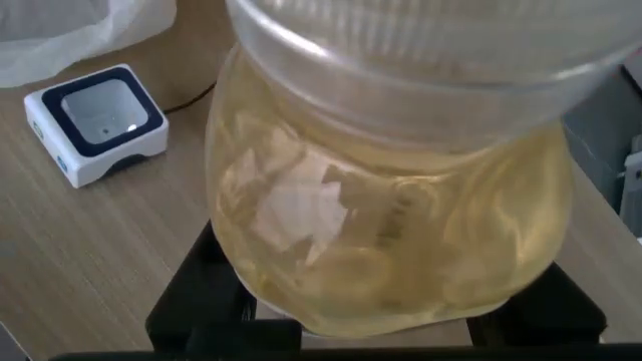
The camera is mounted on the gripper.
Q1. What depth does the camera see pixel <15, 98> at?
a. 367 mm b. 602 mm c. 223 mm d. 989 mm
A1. a.

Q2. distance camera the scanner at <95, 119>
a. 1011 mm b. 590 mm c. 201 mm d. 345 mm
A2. d.

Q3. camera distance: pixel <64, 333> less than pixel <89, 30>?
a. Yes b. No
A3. a.

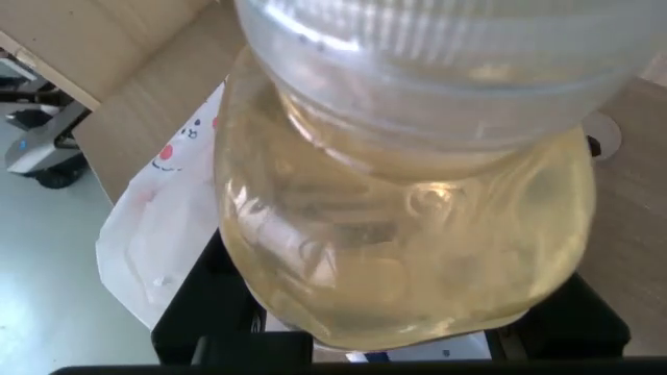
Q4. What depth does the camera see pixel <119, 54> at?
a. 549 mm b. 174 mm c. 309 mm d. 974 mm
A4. a.

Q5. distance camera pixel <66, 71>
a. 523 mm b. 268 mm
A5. a.

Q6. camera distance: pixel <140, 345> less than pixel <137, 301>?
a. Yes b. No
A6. b.

